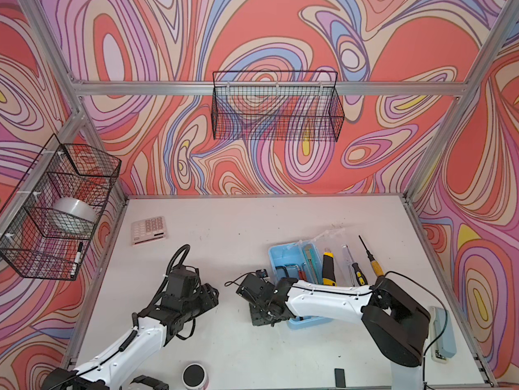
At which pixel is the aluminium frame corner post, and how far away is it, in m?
(439, 150), 1.089 m
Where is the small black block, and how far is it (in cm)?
(340, 379), 79.5 cm
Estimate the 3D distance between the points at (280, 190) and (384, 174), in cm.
42.6
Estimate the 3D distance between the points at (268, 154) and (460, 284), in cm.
78.8
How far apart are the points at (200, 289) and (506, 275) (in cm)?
81.1
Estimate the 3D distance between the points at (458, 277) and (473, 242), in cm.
12.9
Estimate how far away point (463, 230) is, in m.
0.965
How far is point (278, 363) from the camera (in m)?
0.829
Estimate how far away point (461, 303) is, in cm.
98.0
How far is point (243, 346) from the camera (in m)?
0.863
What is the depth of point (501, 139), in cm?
81.1
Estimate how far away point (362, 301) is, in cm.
51.7
